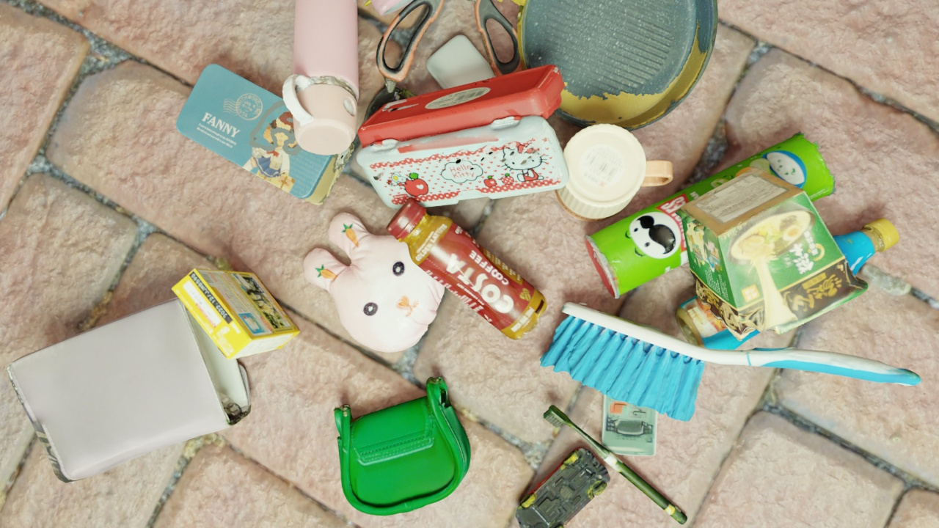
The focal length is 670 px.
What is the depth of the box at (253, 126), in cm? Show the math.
Edge pixels: (189, 94), (339, 176)
Physical span across the line of sight ≈ 18.4 cm
Apparent span = √((339 - 189)² + (176 - 94)²) = 171 px
Distance = focal length · physical span / apparent span = 670 · 18.4 / 171 = 72.1 cm
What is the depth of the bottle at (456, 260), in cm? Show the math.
Edge pixels: (395, 213), (536, 324)
Physical span across the line of sight ≈ 17.9 cm
Apparent span = √((536 - 395)² + (324 - 213)²) = 179 px
Distance = focal length · physical span / apparent span = 670 · 17.9 / 179 = 67.0 cm
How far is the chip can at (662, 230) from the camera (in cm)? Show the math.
Edge pixels: (596, 270), (824, 160)
Physical span across the line of sight ≈ 25.2 cm
Apparent span = √((824 - 596)² + (270 - 160)²) = 253 px
Distance = focal length · physical span / apparent span = 670 · 25.2 / 253 = 66.7 cm
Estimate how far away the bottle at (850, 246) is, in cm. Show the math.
Edge pixels: (681, 332), (899, 238)
Physical span across the line of sight ≈ 23.3 cm
Apparent span = √((899 - 681)² + (332 - 238)²) = 237 px
Distance = focal length · physical span / apparent span = 670 · 23.3 / 237 = 65.9 cm
